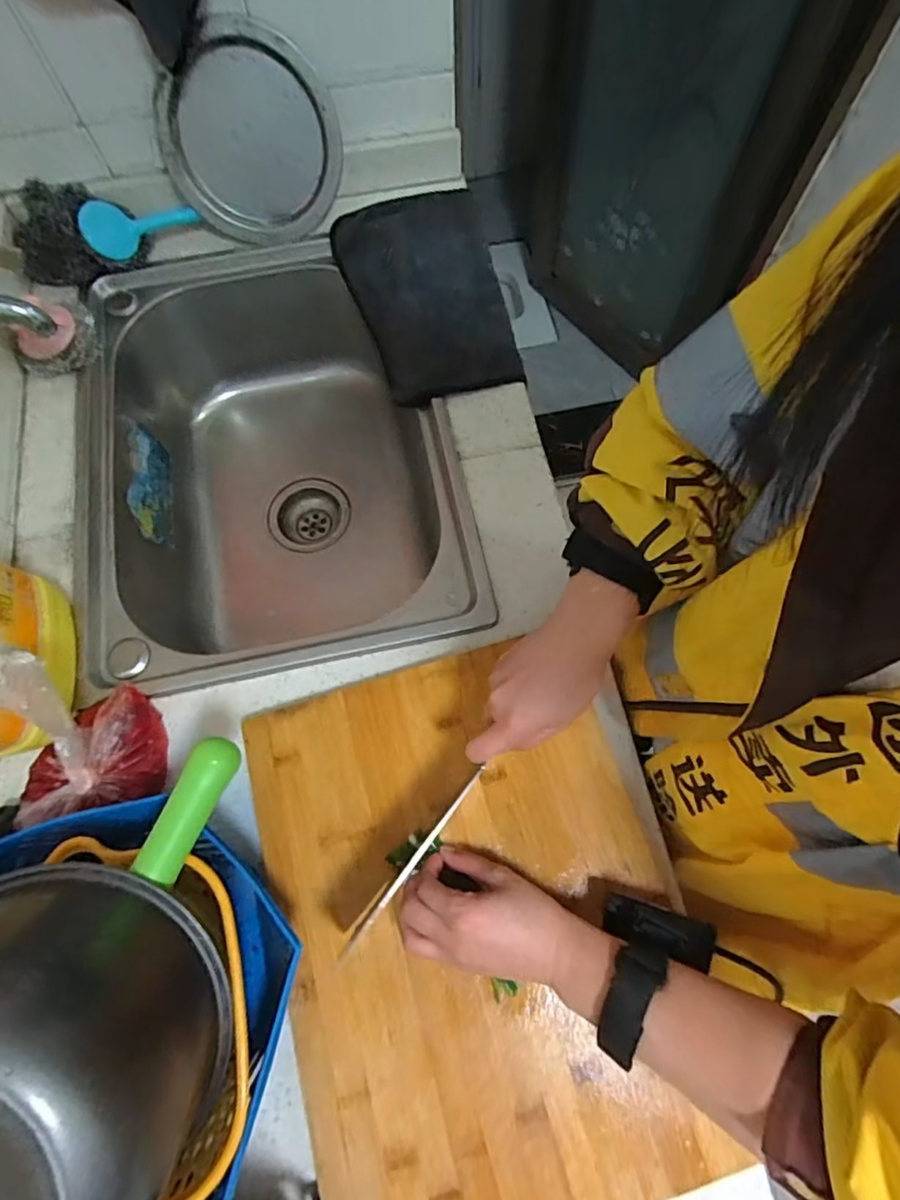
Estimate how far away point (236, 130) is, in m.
0.604
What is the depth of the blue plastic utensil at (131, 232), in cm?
63.1
